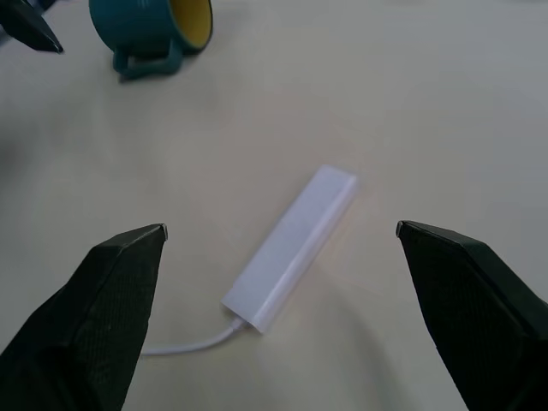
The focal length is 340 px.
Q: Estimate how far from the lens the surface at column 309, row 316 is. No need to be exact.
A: 16 cm
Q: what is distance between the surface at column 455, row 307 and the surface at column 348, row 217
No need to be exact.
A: 11 cm
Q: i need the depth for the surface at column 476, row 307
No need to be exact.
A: 7 cm
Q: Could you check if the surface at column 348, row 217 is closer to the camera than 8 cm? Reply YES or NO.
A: NO
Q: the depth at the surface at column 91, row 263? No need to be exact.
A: 7 cm
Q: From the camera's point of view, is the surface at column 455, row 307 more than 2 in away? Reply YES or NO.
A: YES
